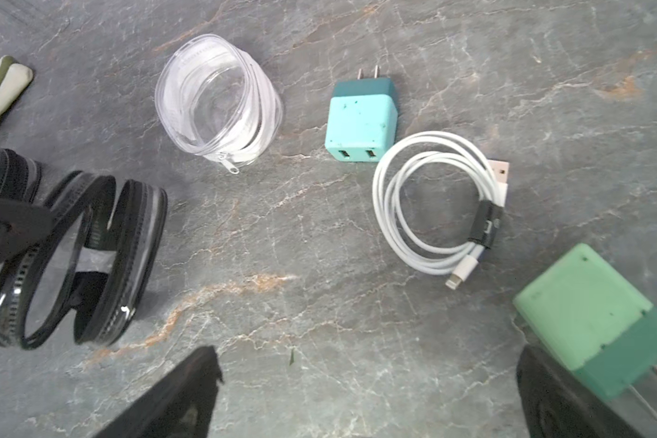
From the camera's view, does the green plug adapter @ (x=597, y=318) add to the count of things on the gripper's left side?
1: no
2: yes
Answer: 1
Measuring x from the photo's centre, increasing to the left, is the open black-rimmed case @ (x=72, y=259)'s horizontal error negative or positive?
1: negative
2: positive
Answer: 2
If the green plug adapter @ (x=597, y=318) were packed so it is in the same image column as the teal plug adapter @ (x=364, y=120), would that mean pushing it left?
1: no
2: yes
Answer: 2
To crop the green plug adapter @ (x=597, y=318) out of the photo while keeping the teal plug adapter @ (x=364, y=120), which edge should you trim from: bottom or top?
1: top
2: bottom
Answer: 2
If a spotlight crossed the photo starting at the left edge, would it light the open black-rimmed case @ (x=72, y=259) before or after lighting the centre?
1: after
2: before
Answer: 2
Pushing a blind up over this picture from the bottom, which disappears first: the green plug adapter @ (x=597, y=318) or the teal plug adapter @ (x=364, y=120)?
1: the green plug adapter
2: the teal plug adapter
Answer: 1
